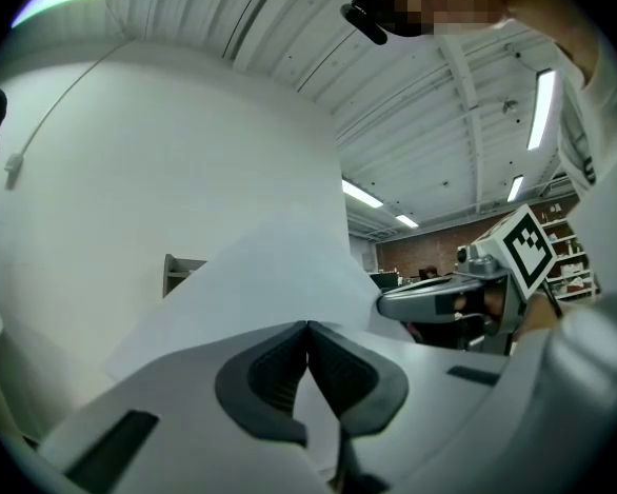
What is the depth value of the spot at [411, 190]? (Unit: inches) 108.4in
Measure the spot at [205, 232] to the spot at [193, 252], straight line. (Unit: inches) 3.6in
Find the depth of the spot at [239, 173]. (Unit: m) 0.678m
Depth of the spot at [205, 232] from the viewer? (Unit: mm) 555mm
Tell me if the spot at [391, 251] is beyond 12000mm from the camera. No
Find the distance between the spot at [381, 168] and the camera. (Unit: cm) 220.4cm
